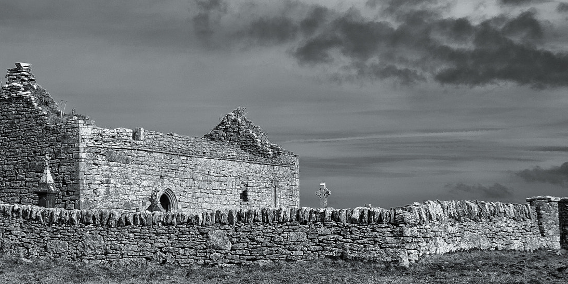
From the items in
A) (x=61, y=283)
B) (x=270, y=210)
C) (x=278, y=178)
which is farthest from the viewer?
(x=278, y=178)

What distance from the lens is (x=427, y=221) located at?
16950 millimetres

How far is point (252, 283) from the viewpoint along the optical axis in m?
14.8

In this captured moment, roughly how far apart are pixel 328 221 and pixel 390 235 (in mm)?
1468

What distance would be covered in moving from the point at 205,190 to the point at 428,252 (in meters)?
12.8

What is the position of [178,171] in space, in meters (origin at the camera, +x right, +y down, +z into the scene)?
(-4.19, 1.19, 26.28)

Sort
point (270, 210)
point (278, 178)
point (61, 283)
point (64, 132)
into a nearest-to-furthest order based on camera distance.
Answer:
point (61, 283) < point (270, 210) < point (64, 132) < point (278, 178)

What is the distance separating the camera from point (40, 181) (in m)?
21.5

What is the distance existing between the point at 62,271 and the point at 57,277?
0.91 m

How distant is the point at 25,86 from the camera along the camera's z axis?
2358 cm

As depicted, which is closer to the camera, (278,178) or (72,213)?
(72,213)

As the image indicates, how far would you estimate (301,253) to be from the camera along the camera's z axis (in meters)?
16.5

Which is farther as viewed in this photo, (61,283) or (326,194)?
(326,194)

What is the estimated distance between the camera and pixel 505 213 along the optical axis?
19.8m

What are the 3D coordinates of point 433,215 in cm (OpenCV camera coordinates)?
(359, 178, 1713)

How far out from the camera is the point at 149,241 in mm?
16999

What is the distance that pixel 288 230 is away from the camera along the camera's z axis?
54.5 ft

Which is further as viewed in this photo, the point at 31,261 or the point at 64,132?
the point at 64,132

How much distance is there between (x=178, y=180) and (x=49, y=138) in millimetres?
5666

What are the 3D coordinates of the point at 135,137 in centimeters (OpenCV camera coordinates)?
(-549, -15, 2424)

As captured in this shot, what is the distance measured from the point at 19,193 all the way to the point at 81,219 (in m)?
7.00

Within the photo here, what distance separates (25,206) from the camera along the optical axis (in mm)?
17984

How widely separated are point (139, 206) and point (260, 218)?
8.89 metres
